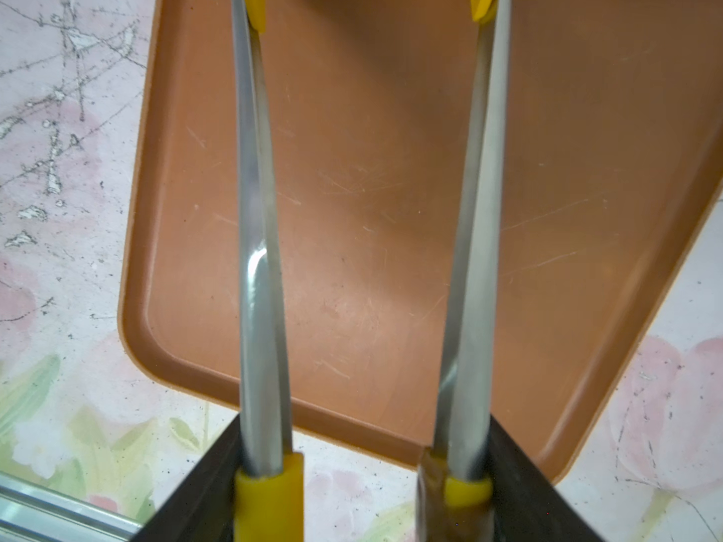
In the tool frame, the brown tray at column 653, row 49 is offset from the fingertips by 0.13 metres to the right, 0.09 metres up and 0.11 metres forward.
